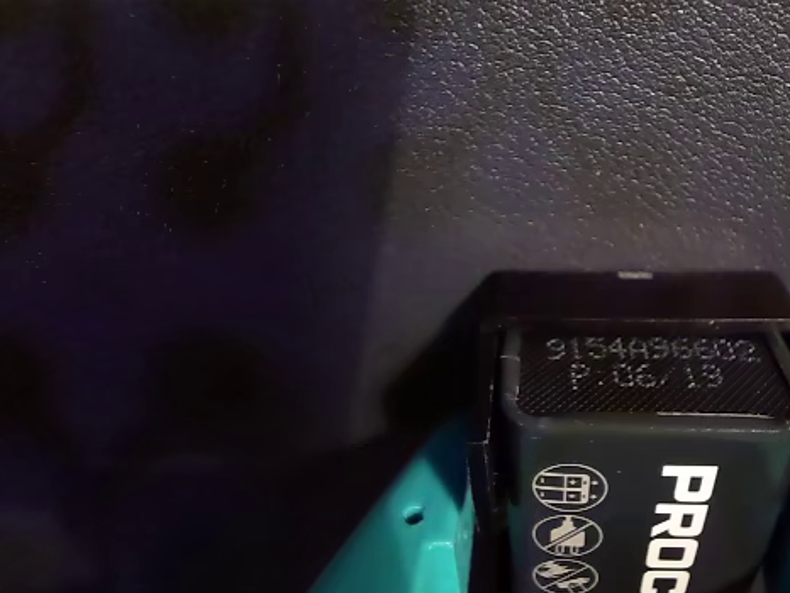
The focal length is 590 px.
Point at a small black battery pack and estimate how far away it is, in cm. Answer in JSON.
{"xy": [655, 432], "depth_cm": 8.1}
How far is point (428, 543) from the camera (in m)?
0.09
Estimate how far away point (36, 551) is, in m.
0.16
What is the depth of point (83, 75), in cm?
9.9
